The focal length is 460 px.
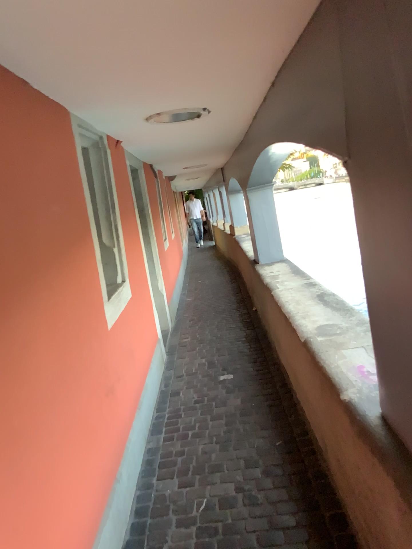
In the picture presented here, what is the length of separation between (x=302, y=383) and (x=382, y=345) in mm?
1198

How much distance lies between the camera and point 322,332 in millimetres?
2447

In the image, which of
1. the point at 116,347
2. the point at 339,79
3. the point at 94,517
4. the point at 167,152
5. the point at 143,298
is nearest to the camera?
the point at 339,79

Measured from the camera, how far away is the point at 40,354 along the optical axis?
1.51m

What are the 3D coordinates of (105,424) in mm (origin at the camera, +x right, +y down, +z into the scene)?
(-464, 726, 2115)

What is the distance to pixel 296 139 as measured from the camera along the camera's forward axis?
197 cm

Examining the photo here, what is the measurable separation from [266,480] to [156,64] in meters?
1.96

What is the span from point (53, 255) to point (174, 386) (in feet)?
7.02

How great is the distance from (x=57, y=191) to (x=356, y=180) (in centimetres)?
126

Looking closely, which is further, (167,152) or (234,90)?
(167,152)

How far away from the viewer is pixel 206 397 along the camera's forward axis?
3.35m

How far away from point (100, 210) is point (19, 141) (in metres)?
1.32

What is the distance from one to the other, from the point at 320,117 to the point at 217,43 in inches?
17.9

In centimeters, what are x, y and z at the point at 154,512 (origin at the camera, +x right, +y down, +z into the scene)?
(-24, 116, 216)

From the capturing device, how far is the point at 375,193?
122cm

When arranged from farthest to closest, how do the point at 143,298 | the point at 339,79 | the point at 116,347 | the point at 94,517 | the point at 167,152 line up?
1. the point at 167,152
2. the point at 143,298
3. the point at 116,347
4. the point at 94,517
5. the point at 339,79

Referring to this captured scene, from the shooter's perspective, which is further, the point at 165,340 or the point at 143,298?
the point at 165,340

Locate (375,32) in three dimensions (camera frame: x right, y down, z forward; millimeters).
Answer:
(389, -539, 1038)

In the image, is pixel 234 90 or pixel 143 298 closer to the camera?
pixel 234 90

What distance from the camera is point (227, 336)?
468 centimetres

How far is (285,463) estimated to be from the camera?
2373mm

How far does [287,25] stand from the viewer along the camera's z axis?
61.1 inches

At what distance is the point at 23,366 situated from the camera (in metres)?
1.36
